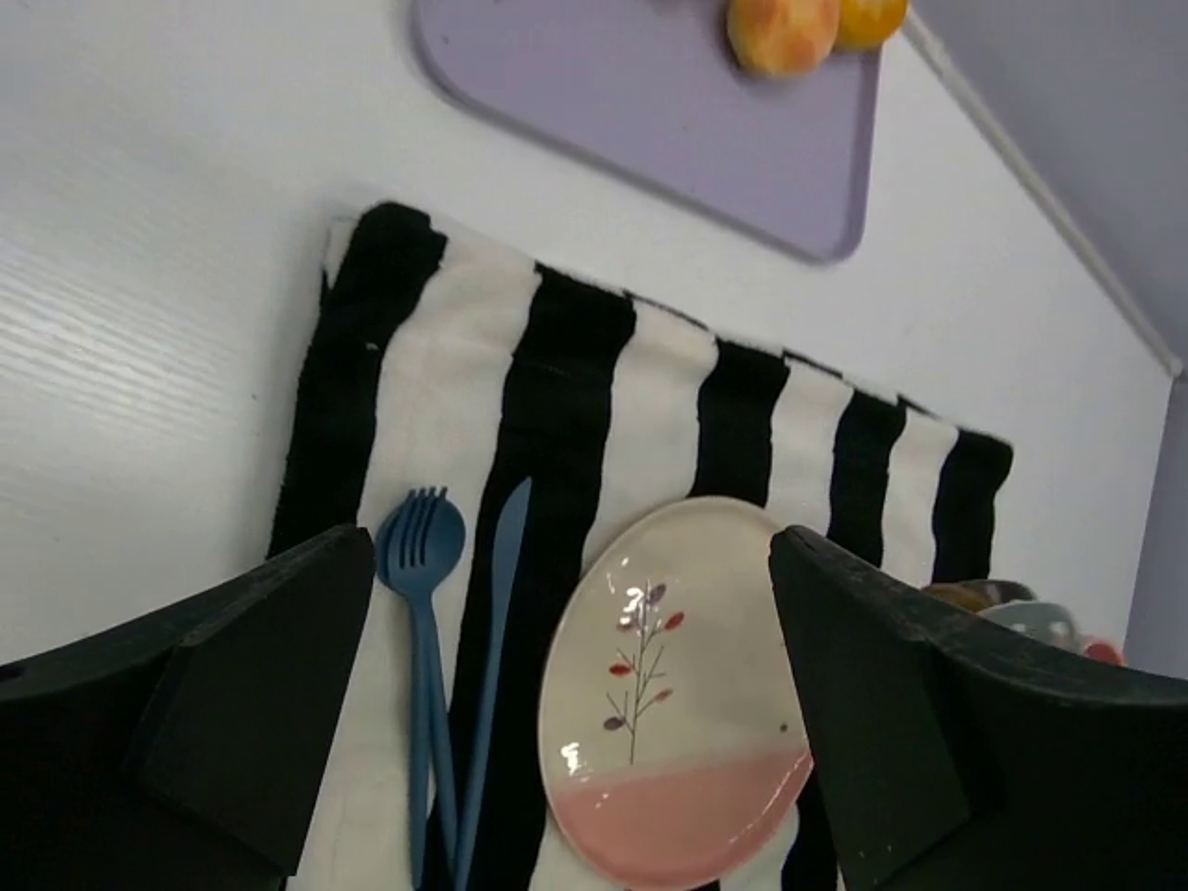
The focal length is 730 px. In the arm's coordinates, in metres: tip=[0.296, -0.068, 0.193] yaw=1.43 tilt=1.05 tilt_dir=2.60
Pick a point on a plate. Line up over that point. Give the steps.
Plate: at (674, 741)
Spot straight below the gripper: (344, 513)
Offset right in the picture ≈ 0.172 m
Offset up in the picture ≈ -0.127 m
Picture right, in the arm's axes = (cos(yaw), sin(yaw)) = (cos(1.43), sin(1.43)) = (0.140, 0.990)
Picture up, in the arm's axes = (-sin(yaw), cos(yaw)) = (-0.990, 0.140)
Move = offset right × picture right + offset up × picture up = 0.172 × (0.140, 0.990) + (-0.127) × (-0.990, 0.140) = (0.150, 0.152) m
Target = tip + move = (0.296, -0.068) + (0.150, 0.152) = (0.446, 0.084) m
Distance to move = √(0.150² + 0.152²) = 0.214 m
Lined up before moving (within 0.02 m)? 0.214 ≥ 0.02, so no
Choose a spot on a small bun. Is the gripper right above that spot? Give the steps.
Small bun: at (782, 38)
Spot straight below the gripper: (344, 513)
Offset right in the picture ≈ 0.222 m
Offset up in the picture ≈ 0.255 m
Picture right, in the arm's axes = (cos(yaw), sin(yaw)) = (cos(1.43), sin(1.43)) = (0.140, 0.990)
Picture up, in the arm's axes = (-sin(yaw), cos(yaw)) = (-0.990, 0.140)
Move = offset right × picture right + offset up × picture up = 0.222 × (0.140, 0.990) + 0.255 × (-0.990, 0.140) = (-0.221, 0.255) m
Target = tip + move = (0.296, -0.068) + (-0.221, 0.255) = (0.075, 0.187) m
Distance to move = √((-0.221)² + 0.255²) = 0.337 m
Lined up (within 0.02 m)? 0.337 ≥ 0.02, so no
